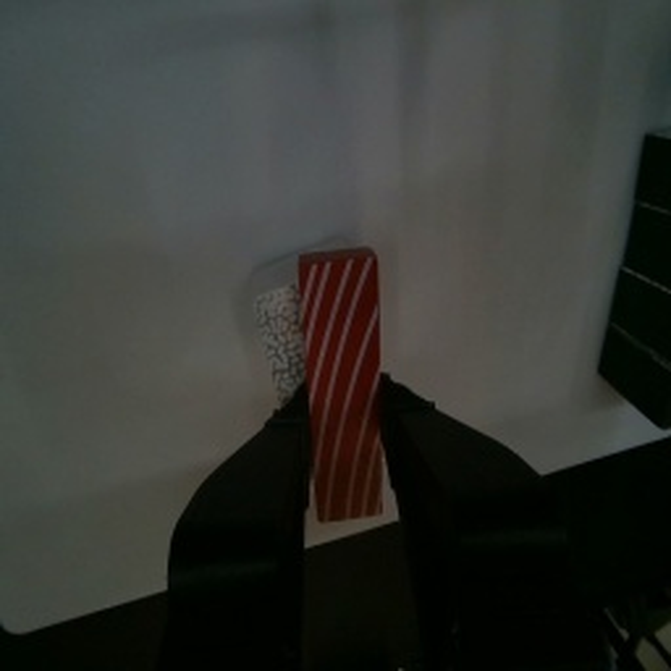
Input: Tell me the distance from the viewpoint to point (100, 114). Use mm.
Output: 125 mm
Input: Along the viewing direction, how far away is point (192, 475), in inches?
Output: 6.8 in
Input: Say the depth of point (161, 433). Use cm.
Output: 16.5 cm
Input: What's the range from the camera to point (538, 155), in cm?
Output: 14.6 cm
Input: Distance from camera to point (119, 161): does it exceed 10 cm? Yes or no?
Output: yes
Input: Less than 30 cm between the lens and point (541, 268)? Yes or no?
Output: yes
